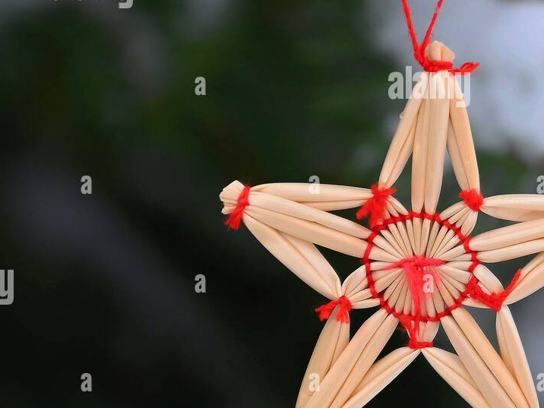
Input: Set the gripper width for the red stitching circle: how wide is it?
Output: Approx. 19 millimeters
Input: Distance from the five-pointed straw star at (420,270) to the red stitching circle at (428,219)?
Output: Approx. 9 millimeters
